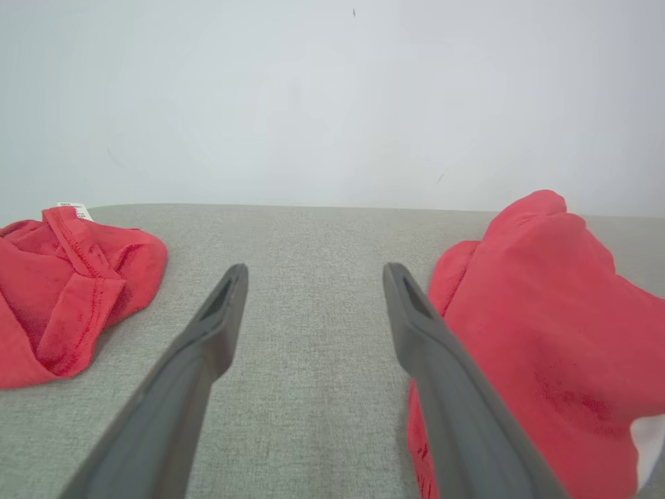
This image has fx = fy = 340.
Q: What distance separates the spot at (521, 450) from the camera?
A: Estimated at 56mm.
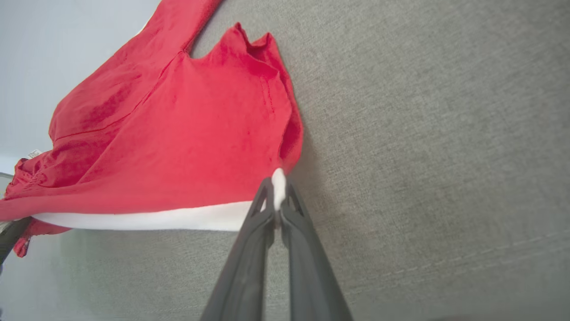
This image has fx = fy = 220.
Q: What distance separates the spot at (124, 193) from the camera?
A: Estimated at 209mm.
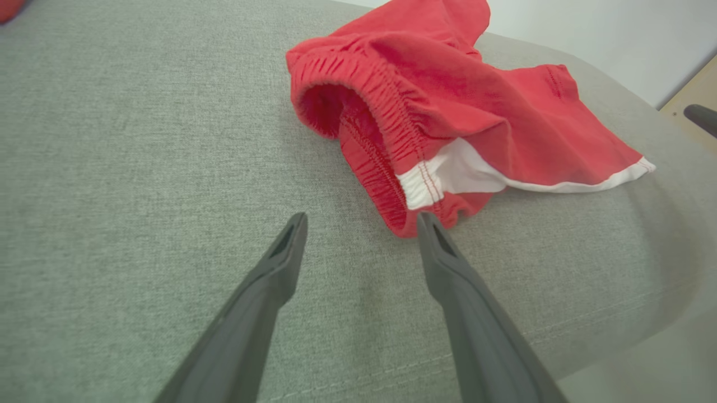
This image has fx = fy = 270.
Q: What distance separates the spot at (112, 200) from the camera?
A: Estimated at 124mm.
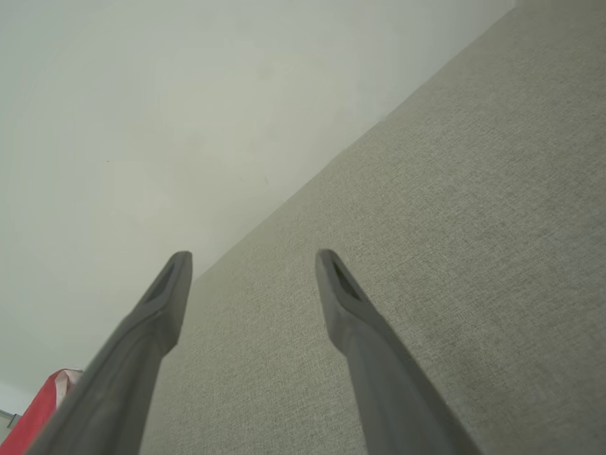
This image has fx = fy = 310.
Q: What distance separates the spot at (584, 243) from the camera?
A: Estimated at 167mm.
